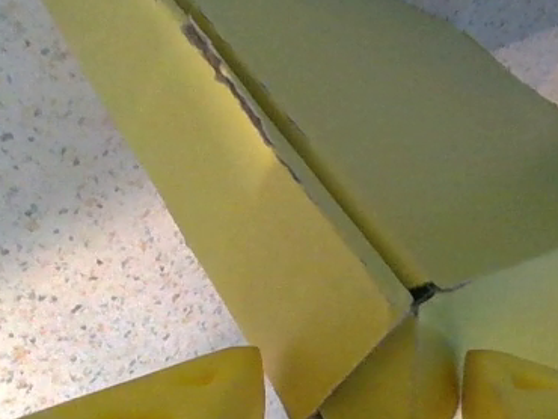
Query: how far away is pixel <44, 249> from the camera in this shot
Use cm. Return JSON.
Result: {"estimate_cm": 21.0}
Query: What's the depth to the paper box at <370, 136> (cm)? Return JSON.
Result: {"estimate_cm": 11.2}
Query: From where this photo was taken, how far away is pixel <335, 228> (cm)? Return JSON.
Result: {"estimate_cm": 8.6}
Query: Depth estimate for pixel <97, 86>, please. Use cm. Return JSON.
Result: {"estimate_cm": 13.7}
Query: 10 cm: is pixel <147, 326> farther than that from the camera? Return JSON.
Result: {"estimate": true}
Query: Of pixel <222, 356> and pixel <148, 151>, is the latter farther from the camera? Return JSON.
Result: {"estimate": true}
